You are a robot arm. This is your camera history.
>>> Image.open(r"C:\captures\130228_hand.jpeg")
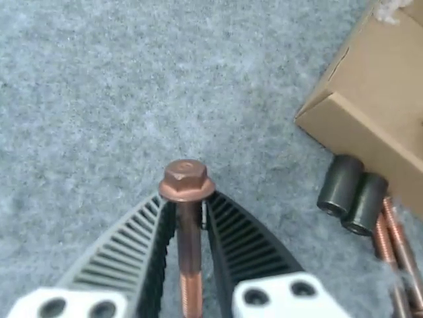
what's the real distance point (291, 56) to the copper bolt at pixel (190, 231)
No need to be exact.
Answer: 150 mm
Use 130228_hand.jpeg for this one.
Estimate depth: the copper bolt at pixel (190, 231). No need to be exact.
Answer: 117 mm
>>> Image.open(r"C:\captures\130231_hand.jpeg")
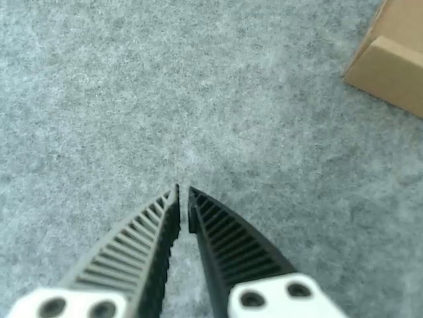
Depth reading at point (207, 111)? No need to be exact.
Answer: 177 mm
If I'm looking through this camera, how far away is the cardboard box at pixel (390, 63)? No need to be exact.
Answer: 140 mm
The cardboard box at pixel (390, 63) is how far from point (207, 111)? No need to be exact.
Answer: 95 mm
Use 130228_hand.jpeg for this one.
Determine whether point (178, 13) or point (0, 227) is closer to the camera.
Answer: Point (0, 227)
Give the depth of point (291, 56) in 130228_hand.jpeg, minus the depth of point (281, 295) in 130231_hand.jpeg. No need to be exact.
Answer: 138 mm
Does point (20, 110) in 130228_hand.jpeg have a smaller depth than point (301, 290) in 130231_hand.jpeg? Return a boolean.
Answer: False
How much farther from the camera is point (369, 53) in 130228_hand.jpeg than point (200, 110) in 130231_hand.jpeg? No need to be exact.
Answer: 44 mm
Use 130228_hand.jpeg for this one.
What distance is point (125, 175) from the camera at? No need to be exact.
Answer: 161 mm
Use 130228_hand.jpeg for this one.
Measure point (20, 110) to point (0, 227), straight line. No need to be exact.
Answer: 61 mm
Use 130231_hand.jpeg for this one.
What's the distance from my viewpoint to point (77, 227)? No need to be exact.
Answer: 168 mm
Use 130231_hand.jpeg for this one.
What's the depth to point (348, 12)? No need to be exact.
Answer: 185 mm
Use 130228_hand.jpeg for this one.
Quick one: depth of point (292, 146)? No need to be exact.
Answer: 189 mm
